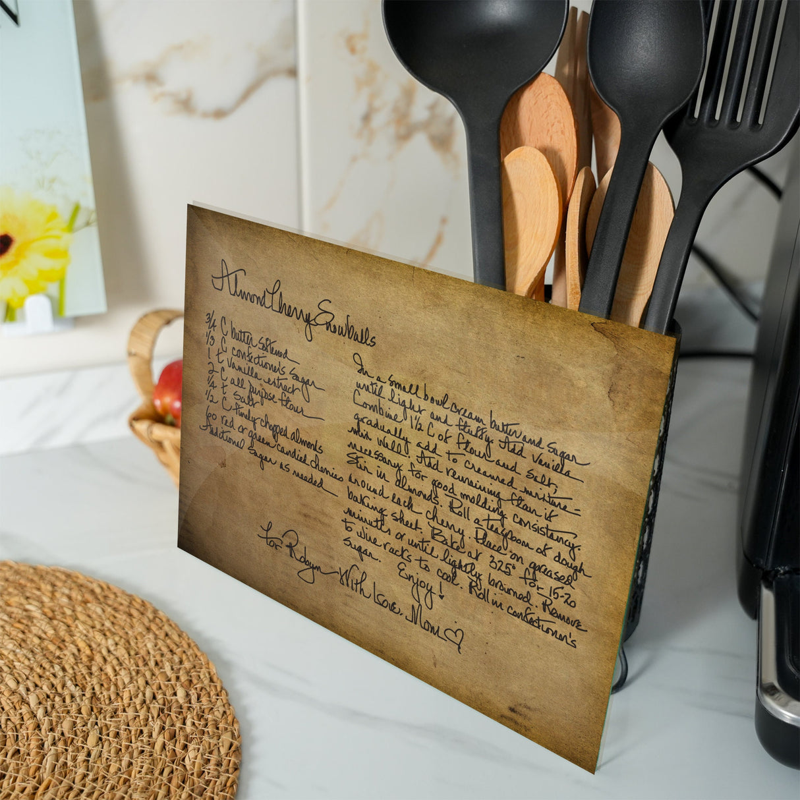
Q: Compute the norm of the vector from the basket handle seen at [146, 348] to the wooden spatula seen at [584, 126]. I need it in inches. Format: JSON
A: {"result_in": 14.0}
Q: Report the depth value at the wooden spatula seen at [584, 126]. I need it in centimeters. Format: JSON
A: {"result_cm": 74.8}
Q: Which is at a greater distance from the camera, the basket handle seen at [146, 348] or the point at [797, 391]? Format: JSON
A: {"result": "basket handle seen at [146, 348]"}
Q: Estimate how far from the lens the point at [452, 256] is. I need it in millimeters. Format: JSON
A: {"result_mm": 1050}
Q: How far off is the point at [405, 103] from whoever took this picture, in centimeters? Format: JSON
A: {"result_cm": 97.7}
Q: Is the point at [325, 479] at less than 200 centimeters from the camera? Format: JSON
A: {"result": true}
